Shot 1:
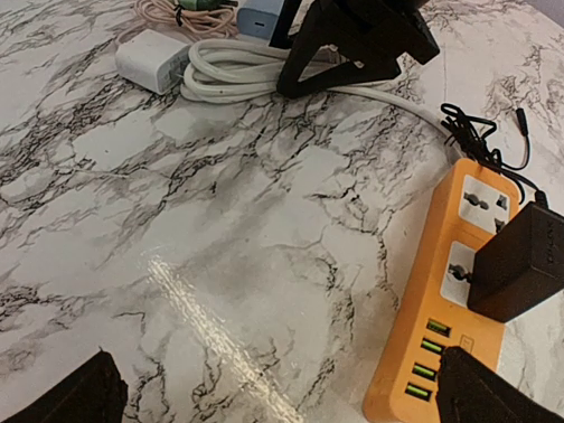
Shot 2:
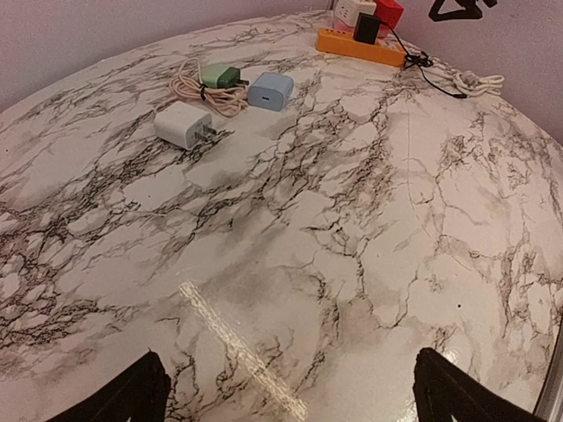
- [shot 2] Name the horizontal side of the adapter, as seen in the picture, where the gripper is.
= right
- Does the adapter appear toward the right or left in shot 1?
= right
